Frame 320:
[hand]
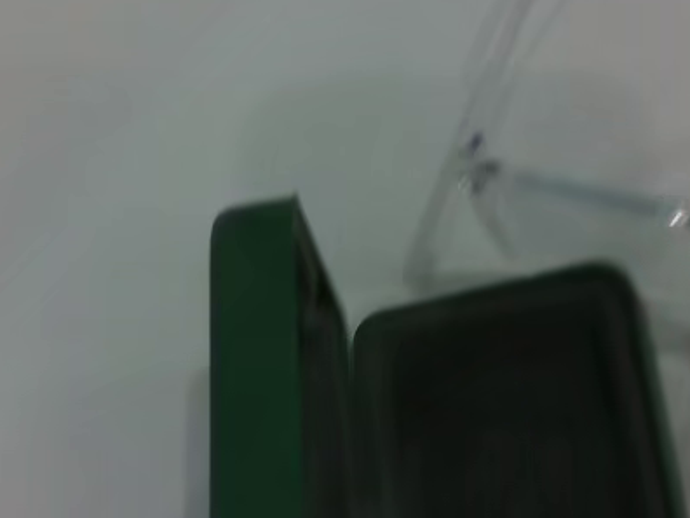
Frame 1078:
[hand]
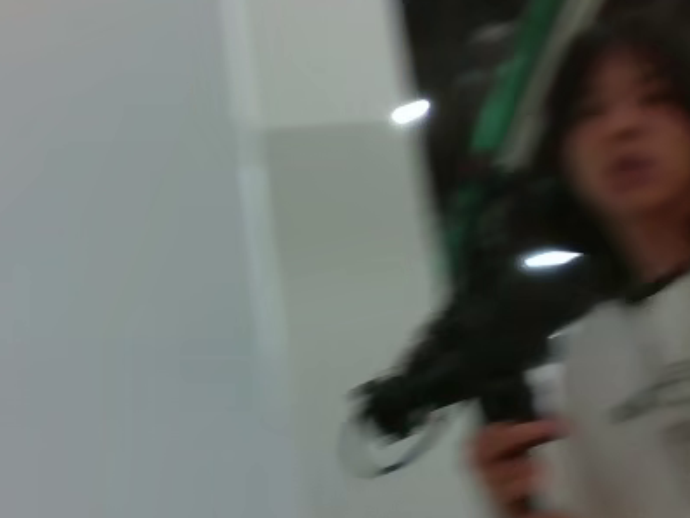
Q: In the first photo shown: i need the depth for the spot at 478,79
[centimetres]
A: 29.1 cm.
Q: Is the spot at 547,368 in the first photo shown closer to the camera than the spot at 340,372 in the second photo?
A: Yes.
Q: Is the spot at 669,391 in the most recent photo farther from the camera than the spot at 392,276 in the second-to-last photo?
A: Yes.
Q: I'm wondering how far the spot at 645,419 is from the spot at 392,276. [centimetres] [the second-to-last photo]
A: 7.0 cm.
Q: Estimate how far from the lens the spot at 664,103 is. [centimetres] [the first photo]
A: 27.7 cm.
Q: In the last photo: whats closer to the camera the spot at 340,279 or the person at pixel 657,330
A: The person at pixel 657,330.
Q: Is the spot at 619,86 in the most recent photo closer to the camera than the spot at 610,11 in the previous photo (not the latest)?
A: No.
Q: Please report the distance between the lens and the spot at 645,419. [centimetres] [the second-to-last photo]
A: 23.5 cm.
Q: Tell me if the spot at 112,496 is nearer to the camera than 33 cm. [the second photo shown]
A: No.
